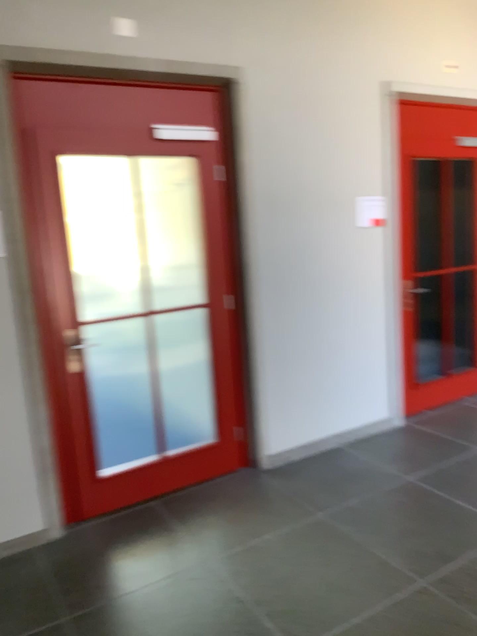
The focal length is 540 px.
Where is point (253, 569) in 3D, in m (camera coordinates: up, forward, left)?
(-1.19, 2.46, -0.07)

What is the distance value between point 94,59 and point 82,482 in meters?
2.23

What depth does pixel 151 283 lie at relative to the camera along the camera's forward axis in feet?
10.1

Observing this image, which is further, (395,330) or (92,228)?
(395,330)

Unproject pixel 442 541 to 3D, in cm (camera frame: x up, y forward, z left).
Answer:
(-111, 258, -99)

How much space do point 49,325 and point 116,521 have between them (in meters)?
1.14

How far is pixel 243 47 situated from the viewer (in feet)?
10.2

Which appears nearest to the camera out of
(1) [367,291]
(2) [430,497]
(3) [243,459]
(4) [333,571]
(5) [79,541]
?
(4) [333,571]

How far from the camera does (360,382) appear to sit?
3.86 metres

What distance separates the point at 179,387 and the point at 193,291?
23.1 inches

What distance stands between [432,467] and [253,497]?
116 centimetres

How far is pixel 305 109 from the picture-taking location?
3.39 meters

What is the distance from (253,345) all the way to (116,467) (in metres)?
1.08

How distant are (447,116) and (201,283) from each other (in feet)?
7.87

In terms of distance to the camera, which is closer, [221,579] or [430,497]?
[221,579]

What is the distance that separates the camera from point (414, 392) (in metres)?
4.21

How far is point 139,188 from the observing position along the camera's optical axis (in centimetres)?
297

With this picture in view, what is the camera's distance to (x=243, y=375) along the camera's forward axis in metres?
3.42

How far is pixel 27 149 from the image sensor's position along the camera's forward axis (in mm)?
2658

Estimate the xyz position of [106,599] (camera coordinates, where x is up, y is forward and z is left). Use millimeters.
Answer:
(-1247, 2322, 566)

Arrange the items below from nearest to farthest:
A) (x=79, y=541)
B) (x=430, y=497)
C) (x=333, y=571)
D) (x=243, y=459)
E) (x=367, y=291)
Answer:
(x=333, y=571)
(x=79, y=541)
(x=430, y=497)
(x=243, y=459)
(x=367, y=291)

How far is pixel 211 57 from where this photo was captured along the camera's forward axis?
3023 mm

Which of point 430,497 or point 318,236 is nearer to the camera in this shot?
point 430,497
